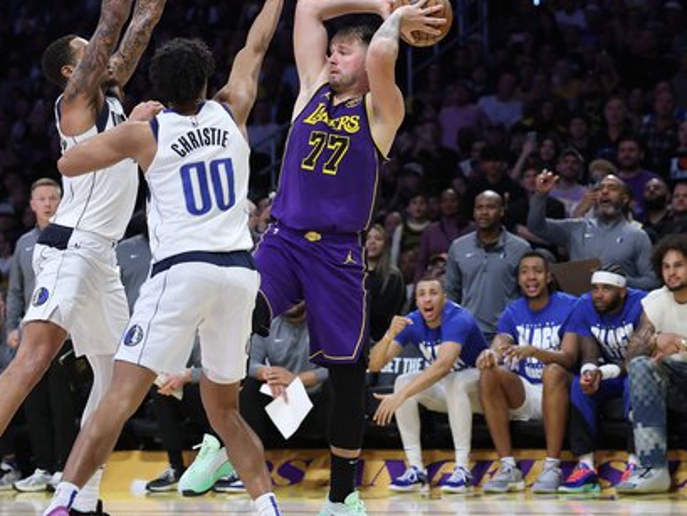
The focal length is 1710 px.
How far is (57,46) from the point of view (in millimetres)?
7659

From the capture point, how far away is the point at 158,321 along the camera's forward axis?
6523mm

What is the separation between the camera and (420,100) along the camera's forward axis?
1655cm

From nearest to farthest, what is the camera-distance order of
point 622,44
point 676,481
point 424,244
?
1. point 676,481
2. point 424,244
3. point 622,44

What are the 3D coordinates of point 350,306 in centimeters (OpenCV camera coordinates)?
(3, 21, 742)

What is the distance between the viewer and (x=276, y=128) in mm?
17266

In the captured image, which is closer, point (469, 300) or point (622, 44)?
point (469, 300)

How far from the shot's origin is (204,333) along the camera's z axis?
6725mm

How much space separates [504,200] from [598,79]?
247 centimetres

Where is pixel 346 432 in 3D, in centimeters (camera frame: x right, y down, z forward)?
(1, 77, 756)

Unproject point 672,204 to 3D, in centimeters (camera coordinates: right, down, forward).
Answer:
(235, -38, 1228)

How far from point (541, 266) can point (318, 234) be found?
3999 mm

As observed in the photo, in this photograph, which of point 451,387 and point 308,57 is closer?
point 308,57

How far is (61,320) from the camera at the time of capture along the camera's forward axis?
23.8ft

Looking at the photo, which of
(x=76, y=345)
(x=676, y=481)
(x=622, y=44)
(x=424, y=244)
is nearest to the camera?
(x=76, y=345)

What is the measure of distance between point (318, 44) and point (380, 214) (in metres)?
6.57

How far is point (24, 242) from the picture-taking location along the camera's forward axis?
12.1 metres

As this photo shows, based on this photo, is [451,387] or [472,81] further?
[472,81]

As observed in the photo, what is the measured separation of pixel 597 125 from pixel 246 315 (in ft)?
26.4

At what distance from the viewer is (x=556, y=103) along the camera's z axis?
14.7m

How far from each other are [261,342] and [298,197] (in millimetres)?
4453

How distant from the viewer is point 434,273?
12.4 metres

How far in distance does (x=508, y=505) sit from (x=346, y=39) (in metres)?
3.30
